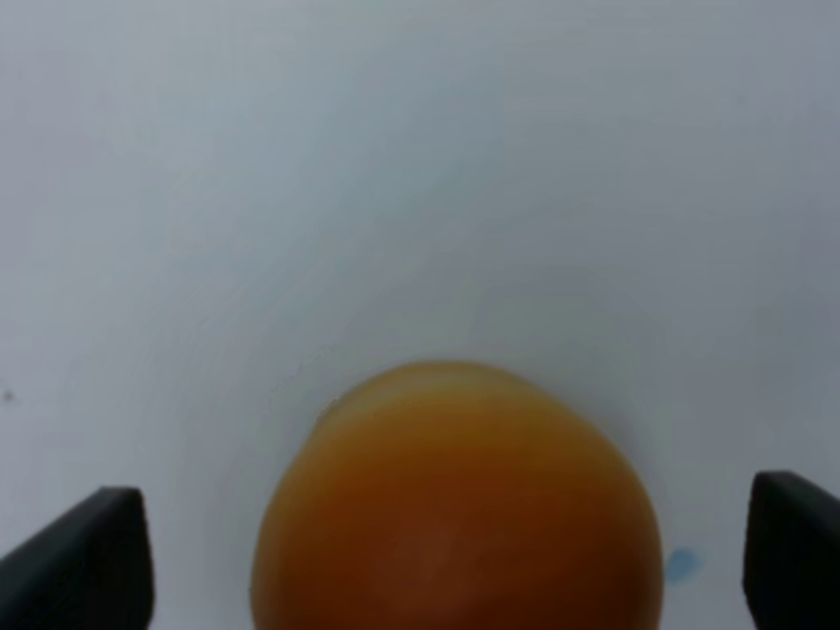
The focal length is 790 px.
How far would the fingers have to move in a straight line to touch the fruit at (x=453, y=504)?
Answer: 0.4 centimetres
